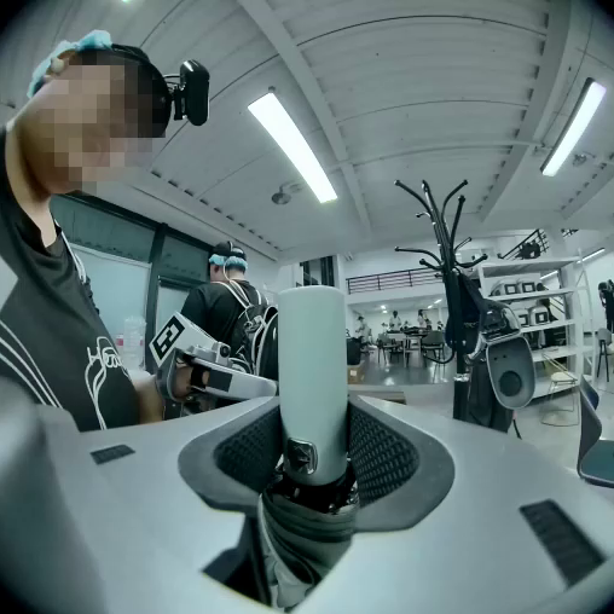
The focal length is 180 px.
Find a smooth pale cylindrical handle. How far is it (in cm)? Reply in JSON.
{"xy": [325, 416], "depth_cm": 8.3}
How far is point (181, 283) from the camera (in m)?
2.122
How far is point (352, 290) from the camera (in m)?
4.579
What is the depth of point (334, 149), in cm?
129.8
